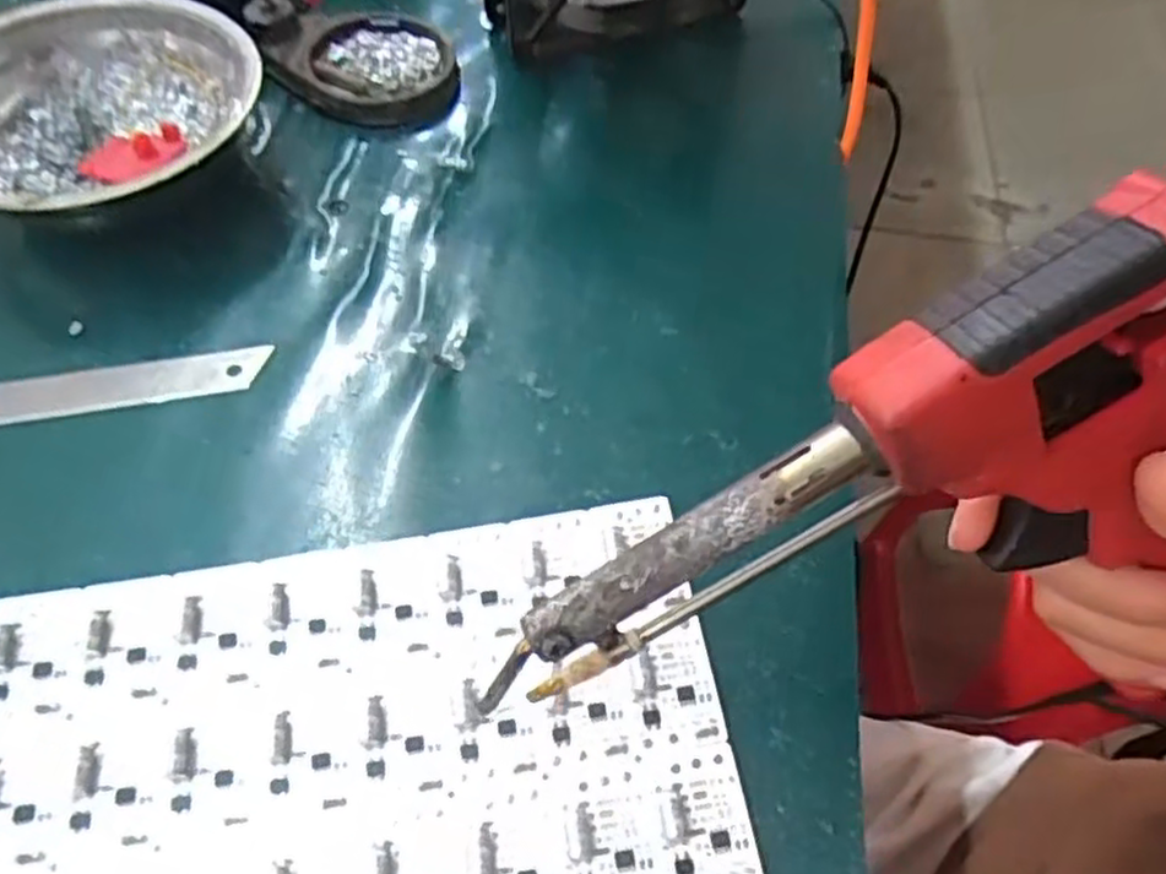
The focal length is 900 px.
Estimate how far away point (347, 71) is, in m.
0.400
